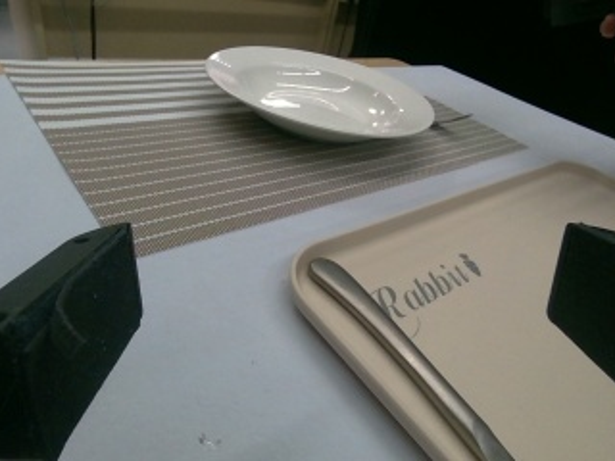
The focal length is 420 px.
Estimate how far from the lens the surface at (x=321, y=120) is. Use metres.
It's 0.393 m away.
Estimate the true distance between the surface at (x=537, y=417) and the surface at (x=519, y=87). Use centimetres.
roughly 117.4 cm
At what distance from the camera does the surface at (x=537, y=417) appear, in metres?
I'd estimate 0.181 m.
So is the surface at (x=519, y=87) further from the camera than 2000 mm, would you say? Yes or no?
no
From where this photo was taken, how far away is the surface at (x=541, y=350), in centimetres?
21.5 cm, roughly.
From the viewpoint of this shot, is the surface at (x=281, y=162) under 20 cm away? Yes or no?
no
